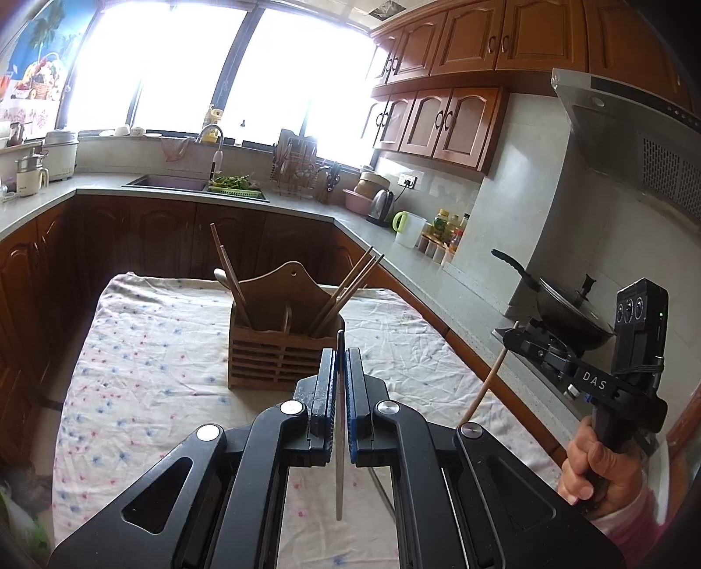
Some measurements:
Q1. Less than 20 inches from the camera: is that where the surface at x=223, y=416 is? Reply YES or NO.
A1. YES.

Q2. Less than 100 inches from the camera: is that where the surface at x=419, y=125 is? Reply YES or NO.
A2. YES.

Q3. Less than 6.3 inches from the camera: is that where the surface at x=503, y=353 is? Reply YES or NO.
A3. NO.

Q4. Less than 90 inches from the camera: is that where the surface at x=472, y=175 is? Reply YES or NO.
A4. YES.

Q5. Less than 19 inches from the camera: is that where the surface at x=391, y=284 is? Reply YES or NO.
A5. NO.

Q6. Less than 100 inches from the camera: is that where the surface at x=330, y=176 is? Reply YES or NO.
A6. YES.

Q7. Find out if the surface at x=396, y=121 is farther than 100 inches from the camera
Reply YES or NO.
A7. NO.

